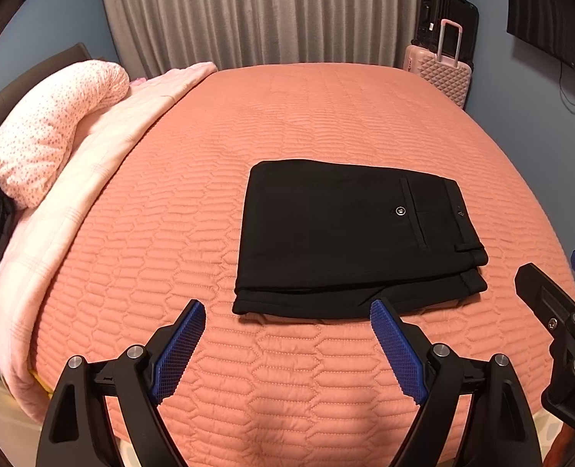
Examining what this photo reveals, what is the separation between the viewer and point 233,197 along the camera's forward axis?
1.264 feet

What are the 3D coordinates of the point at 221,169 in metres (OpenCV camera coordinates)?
(-0.126, -0.124, 0.438)

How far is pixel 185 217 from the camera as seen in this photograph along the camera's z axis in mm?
368

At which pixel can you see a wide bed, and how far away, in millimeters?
(326, 108), 594 millimeters

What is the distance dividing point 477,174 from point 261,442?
2.074ft

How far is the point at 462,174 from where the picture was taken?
408mm

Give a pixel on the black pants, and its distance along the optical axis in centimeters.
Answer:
(348, 234), 30.1 centimeters

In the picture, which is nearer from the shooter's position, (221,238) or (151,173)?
(221,238)

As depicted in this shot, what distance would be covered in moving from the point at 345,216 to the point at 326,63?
1.098m

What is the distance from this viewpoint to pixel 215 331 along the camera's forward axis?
252mm

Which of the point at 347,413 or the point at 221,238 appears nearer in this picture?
the point at 347,413

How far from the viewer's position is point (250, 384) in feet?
0.699

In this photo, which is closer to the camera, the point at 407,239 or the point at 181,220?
the point at 407,239

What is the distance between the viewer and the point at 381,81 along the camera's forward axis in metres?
0.783

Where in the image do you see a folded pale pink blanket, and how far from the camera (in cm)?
[107, 153], 47.4 cm

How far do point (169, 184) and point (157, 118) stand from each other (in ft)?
1.387

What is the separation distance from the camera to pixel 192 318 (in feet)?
0.325

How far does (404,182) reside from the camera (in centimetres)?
34.2

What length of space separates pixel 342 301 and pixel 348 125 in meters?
0.444

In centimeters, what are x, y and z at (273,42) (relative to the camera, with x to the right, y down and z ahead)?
(-9.3, -125.6, 119.3)
